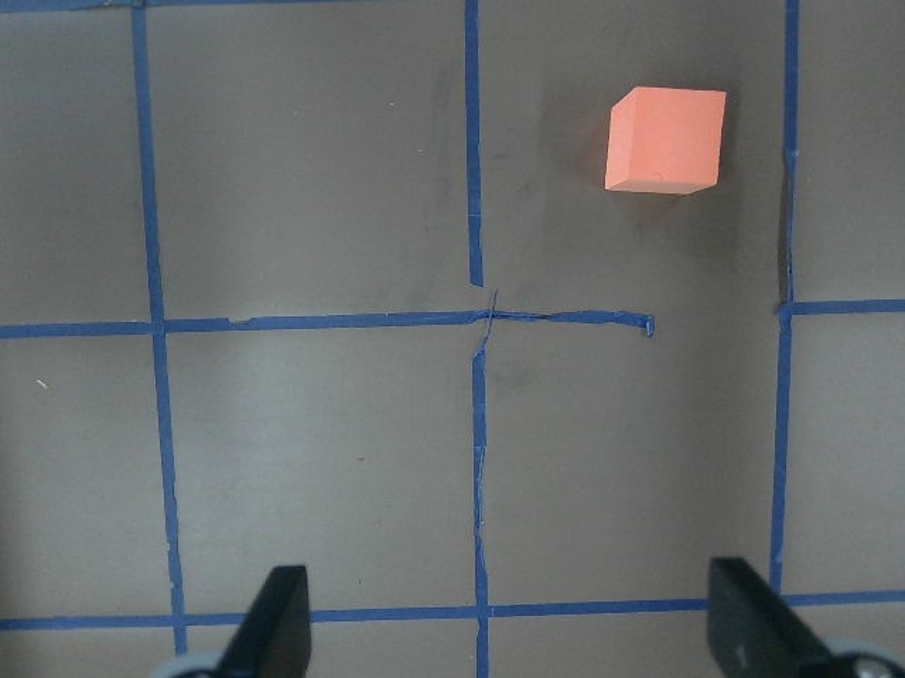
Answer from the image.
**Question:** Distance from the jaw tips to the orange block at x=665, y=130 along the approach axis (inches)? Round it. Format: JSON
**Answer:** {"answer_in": 11}

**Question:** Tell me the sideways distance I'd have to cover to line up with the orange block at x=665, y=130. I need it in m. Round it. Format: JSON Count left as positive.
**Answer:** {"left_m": -0.12}

